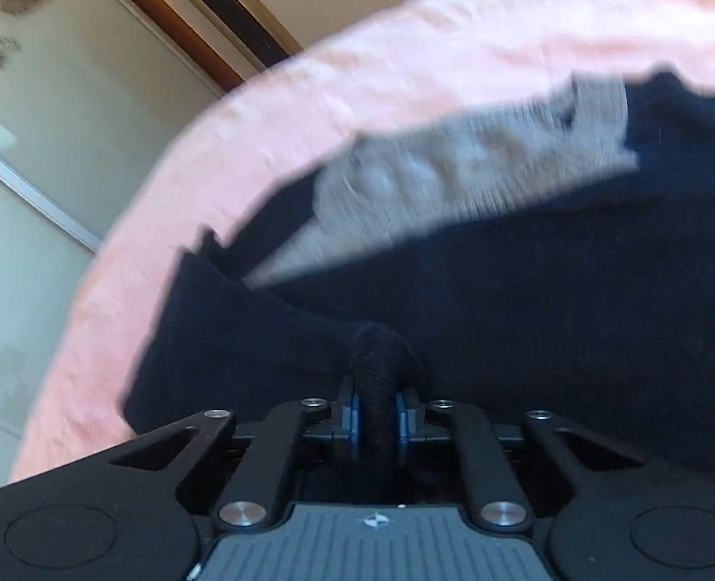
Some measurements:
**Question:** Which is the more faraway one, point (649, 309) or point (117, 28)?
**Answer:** point (117, 28)

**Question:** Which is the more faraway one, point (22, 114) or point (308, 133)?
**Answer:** point (22, 114)

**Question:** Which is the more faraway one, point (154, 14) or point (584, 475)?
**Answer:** point (154, 14)

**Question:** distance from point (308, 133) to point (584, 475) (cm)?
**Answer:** 36.9 centimetres

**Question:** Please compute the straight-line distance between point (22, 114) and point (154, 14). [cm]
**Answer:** 60.0 centimetres

